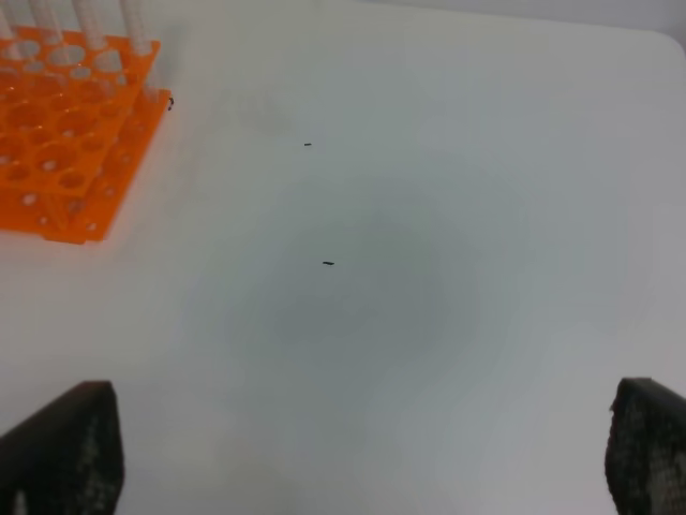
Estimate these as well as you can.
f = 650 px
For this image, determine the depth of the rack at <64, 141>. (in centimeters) ~45.4 centimeters
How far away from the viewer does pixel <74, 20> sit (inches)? ~20.8 inches
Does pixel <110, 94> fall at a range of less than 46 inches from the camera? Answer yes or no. Yes
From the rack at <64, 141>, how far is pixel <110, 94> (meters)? ~0.055 meters
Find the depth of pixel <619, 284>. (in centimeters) ~45.4 centimeters
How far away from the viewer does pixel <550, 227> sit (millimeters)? ~486 millimeters
